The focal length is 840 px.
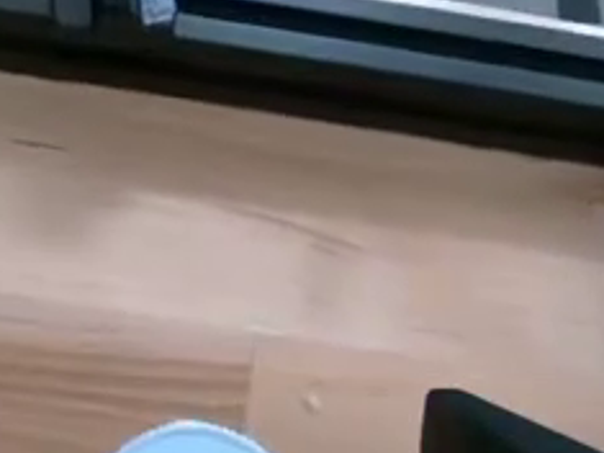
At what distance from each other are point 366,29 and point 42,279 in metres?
0.090

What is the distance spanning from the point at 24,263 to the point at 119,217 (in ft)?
0.073

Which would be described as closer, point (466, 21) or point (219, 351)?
point (219, 351)

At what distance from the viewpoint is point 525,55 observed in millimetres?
200

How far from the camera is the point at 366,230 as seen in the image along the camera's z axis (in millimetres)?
185

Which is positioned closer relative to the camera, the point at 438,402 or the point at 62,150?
the point at 438,402

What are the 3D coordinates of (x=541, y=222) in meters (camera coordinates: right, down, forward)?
(0.051, 0.000, 0.198)

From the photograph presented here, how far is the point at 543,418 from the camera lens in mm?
175

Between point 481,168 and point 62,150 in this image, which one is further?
point 481,168

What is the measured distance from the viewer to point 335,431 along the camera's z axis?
162mm

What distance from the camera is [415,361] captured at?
0.174 meters

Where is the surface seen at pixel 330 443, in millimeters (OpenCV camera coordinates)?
(5, 41, 161)

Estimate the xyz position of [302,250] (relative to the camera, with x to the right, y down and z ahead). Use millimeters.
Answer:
(-1, 5, 179)

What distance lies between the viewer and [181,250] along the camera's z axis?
171 millimetres

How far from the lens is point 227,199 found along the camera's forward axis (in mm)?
180

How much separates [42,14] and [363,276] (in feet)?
0.283

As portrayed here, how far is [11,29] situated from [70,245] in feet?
0.157

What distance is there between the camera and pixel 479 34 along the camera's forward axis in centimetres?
19.6

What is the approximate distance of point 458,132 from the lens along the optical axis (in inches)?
7.89

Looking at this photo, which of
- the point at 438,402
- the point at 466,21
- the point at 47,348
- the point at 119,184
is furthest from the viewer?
the point at 466,21

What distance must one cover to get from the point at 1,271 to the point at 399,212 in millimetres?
86

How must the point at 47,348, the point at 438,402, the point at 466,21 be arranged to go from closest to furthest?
the point at 438,402 < the point at 47,348 < the point at 466,21
